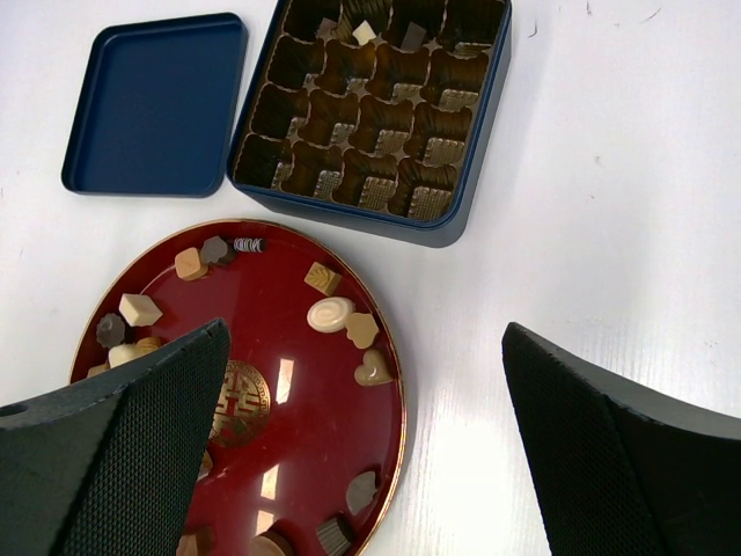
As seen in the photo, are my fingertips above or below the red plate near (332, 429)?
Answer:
The fingertips appear above the red plate near (332, 429) in the photo.
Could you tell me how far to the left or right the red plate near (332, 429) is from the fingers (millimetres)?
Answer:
27 mm left, more or less.
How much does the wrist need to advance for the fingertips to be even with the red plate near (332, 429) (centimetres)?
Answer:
5.1 cm.
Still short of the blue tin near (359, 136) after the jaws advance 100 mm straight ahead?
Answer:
Yes
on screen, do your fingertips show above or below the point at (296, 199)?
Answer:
In the shot, the fingertips are below the point at (296, 199).
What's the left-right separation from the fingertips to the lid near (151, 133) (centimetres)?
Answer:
Just about 22.1 cm left.
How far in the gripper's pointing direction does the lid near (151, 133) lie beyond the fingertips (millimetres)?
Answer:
Close to 318 mm.
